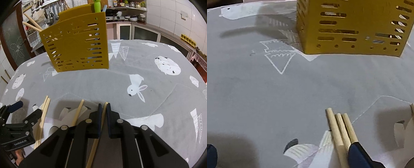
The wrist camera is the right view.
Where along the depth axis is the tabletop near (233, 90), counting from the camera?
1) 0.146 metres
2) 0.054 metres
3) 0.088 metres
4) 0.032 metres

1

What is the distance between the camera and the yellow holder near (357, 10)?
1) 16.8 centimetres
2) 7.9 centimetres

1

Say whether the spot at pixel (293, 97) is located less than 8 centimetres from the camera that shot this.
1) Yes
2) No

2

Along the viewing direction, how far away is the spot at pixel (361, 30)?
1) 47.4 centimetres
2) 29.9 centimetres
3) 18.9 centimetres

3

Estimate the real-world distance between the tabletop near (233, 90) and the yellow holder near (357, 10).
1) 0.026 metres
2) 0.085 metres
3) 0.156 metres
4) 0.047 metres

3

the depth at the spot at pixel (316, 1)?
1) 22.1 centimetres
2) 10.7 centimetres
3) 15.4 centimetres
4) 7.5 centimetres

3

